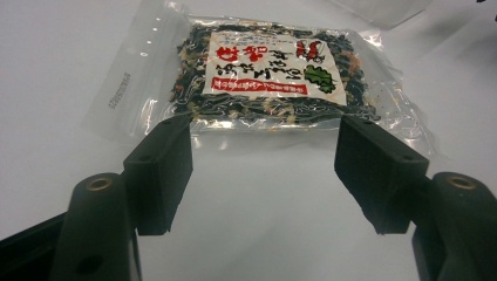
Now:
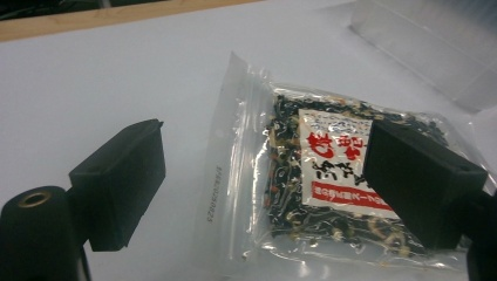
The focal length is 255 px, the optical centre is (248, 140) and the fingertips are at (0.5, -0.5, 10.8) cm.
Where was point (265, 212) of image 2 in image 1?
[169, 103]
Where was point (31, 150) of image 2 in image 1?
out of view
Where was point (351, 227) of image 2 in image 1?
[245, 106]
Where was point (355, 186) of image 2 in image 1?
[254, 78]
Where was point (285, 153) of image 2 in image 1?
[193, 63]
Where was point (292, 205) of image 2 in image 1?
[193, 96]
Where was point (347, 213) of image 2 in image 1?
[243, 97]
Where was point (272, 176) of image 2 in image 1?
[179, 79]
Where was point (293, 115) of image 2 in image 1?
[205, 36]
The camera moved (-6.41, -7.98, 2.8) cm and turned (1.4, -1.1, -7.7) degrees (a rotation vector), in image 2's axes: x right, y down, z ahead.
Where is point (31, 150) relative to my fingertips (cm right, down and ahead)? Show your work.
Match in image 1: out of view, so can't triangulate
Depth ≈ 18.5 cm
Right of the camera ≈ -16.0 cm
Down from the camera ≈ 0.7 cm
Offset = (right, down, depth) − fingertips = (-16.0, 0.7, 18.5) − (0.5, -0.5, 10.8) = (-16.5, 1.2, 7.7) cm
Would the fingertips close on that exact spot? no
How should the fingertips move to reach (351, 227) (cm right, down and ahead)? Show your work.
Match in image 1: (245, 106)
Lens distortion: small
Without the rotation = (245, 106) rotated by (-1.4, 1.1, 7.7) degrees = (254, 113)
Shift in y = 113 − 227 = -114 px
Pixels from centre = 113 − 140 = -27 px
Depth = (focal length × move down − pixels from centre × move ahead) / shift = (255 × (-7.98) − (-27) × 2.8) / (-114) = (-2034.9 − (-75.6)) / (-114) = -1959.3 / (-114) = 17.2 cm
Right of the camera = (x − centre x) × depth / focal length = (351 − 248) × 17.2 / 255 = 6.9 cm
Down from the camera = (y − centre y) × depth / focal length = (227 − 140) × 17.2 / 255 = 5.9 cm
Offset = (right, down, depth) − fingertips = (6.9, 5.9, 17.2) − (0.5, -0.5, 10.8) = (6.4, 6.4, 6.4) cm
Would the fingertips close on that exact spot? no
